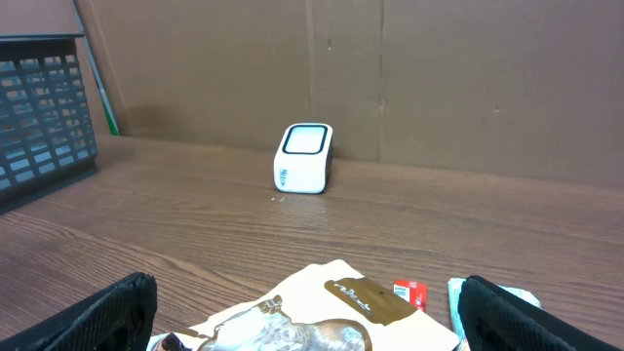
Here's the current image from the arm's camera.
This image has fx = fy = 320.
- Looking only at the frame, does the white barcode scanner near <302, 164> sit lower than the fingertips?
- no
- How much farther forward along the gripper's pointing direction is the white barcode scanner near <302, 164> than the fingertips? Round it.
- 41 cm
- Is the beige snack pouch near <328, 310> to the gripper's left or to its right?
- right
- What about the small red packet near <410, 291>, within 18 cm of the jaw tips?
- no
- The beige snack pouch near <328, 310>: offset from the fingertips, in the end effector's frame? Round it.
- right by 2 cm, down by 16 cm, forward by 14 cm
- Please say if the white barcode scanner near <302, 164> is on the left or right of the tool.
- left
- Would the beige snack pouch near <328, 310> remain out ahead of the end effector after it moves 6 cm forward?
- yes
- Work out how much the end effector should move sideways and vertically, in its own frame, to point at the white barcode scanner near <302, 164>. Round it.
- left by 1 cm, down by 13 cm
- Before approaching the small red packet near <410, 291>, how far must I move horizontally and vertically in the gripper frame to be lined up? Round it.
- right by 10 cm, down by 17 cm
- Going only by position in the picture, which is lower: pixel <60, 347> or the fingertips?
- pixel <60, 347>
